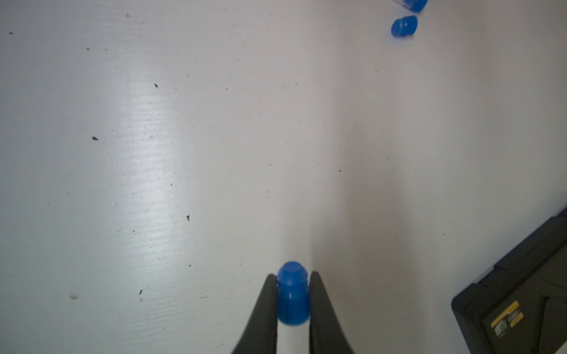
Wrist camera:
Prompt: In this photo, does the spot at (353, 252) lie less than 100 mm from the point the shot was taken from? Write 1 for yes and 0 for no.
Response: 0

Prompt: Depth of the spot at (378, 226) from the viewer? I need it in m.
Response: Roughly 0.201 m from the viewpoint.

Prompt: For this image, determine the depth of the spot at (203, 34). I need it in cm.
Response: The spot at (203, 34) sits about 17.1 cm away.

